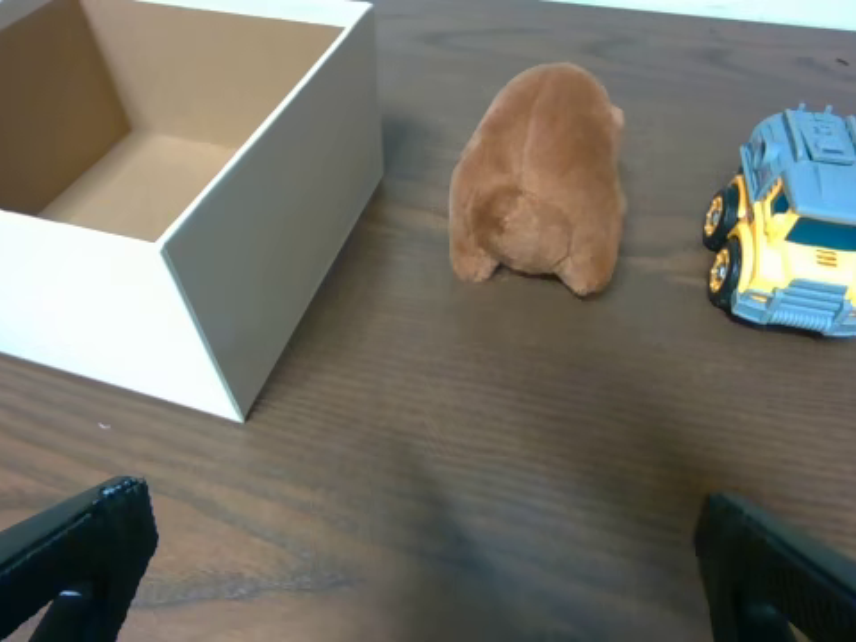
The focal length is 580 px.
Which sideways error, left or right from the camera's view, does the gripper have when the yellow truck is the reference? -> left
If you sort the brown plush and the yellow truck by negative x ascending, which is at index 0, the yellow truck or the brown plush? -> the yellow truck
